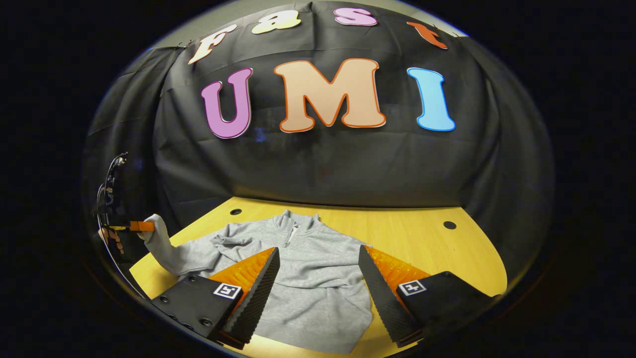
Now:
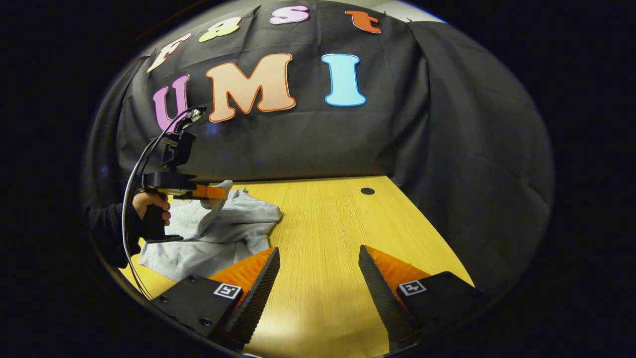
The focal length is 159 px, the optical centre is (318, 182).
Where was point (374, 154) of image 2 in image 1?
[458, 186]
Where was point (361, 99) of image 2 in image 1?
[451, 124]
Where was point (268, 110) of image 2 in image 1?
[355, 125]
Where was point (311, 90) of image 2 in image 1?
[401, 108]
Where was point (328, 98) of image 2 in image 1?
[420, 120]
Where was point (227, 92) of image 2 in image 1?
[304, 97]
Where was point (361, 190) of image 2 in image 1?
[444, 223]
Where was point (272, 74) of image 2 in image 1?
[358, 82]
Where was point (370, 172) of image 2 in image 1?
[448, 203]
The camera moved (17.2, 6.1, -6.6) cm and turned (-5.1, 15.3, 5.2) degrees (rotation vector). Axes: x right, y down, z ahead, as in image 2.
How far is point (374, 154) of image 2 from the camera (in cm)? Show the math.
In image 1: (458, 186)
Lens distortion: too large to triangulate
Depth by eye ≈ 67.4 cm
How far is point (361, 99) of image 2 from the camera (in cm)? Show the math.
In image 1: (451, 124)
Lens distortion: too large to triangulate
Depth by eye ≈ 56.3 cm
